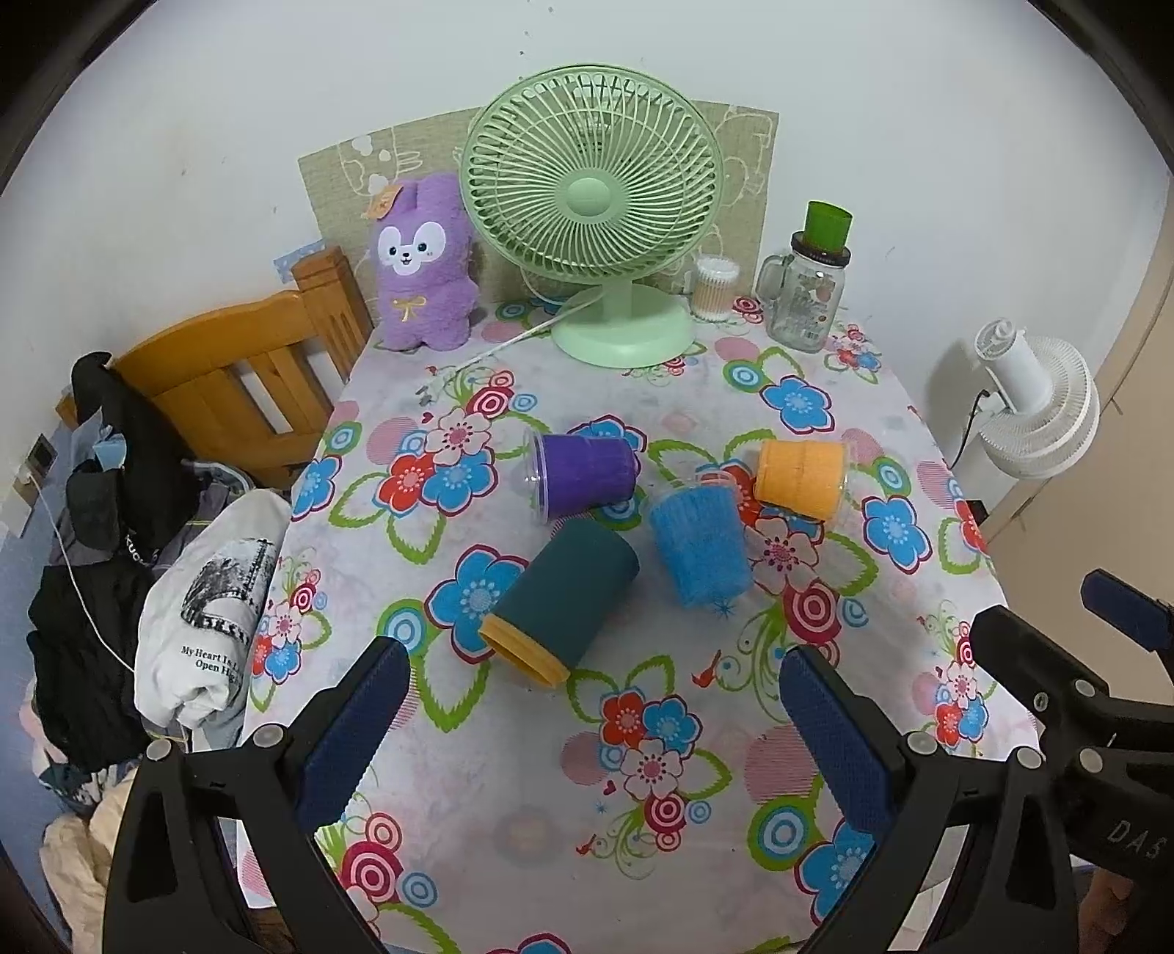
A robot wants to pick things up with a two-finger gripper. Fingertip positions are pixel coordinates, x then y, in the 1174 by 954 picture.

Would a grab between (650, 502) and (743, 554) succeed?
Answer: No

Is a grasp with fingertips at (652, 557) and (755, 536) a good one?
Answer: Yes

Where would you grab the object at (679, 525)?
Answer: [[653, 564], [756, 541]]

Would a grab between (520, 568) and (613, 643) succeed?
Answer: Yes

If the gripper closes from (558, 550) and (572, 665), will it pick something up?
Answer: No

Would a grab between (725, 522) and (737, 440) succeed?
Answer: No

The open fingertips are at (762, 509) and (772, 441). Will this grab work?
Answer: Yes

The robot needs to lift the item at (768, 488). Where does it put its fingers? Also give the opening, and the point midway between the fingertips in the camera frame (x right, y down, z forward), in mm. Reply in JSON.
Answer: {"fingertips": [[752, 451], [843, 501]], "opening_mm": 88, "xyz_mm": [171, -29, 344]}

